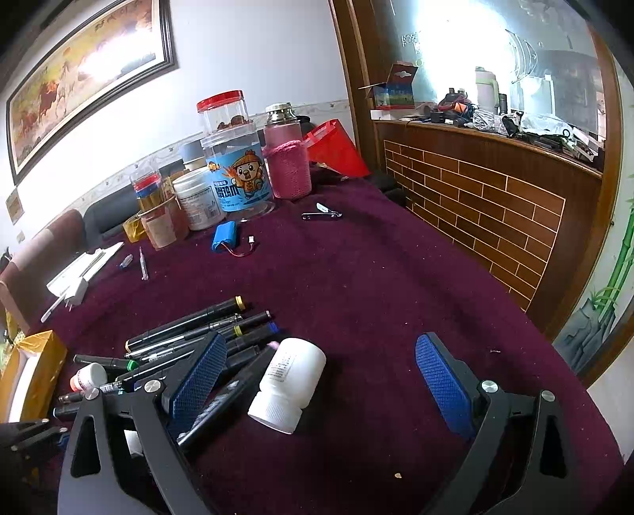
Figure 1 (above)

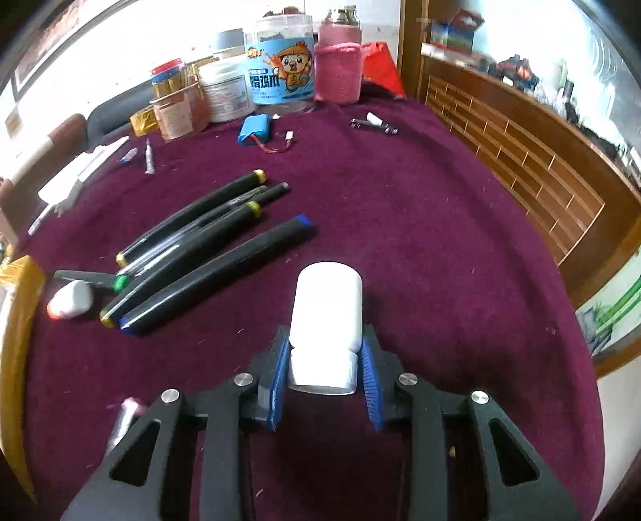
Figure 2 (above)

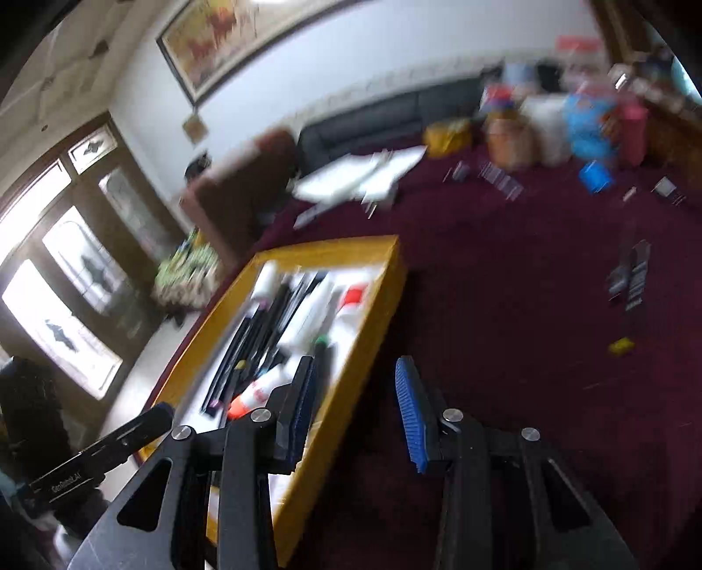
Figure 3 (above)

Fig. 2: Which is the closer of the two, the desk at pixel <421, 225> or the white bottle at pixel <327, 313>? white bottle
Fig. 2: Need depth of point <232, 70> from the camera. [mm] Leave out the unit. 254
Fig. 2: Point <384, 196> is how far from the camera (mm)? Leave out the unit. 196
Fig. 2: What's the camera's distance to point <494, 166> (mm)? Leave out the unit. 637
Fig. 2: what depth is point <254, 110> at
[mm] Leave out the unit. 322
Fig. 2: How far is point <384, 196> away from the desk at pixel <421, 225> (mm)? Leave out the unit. 40
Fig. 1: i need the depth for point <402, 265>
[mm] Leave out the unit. 241
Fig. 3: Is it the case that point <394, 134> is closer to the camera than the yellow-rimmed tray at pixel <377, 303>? nope
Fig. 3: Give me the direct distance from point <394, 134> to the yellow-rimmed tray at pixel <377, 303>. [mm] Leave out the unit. 1415
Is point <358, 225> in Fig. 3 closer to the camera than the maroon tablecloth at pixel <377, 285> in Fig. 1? nope
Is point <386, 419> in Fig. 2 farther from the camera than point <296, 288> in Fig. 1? nope
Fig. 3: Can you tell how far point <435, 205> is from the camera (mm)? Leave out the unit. 356
